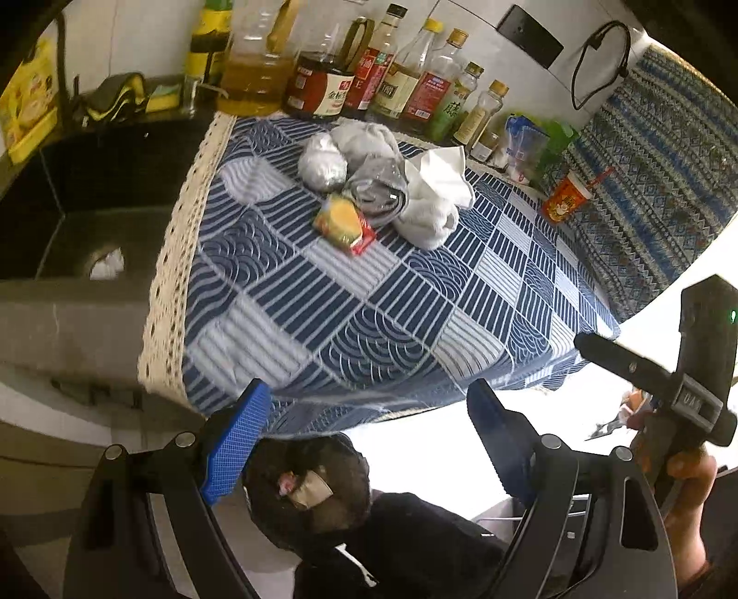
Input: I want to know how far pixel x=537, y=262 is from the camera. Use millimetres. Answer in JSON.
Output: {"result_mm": 442}
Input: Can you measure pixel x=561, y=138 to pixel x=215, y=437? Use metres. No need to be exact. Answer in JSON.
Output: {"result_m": 0.89}
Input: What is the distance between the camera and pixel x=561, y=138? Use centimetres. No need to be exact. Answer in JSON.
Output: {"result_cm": 54}
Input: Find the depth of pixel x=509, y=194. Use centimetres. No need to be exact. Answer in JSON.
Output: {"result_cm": 55}
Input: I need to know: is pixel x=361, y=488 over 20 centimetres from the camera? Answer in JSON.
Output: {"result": true}
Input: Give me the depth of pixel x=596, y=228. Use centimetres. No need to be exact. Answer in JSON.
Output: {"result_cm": 55}
